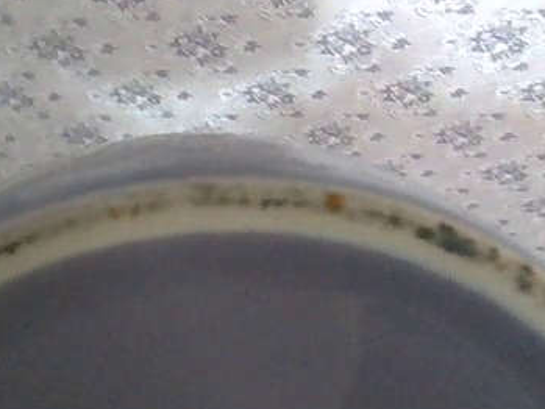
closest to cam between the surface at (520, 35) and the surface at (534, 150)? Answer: The surface at (520, 35) sits closer.
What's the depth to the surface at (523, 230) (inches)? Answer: That's 31.4 inches.
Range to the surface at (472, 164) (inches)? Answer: Roughly 27.5 inches from the viewpoint.
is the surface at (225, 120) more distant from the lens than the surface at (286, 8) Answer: Yes
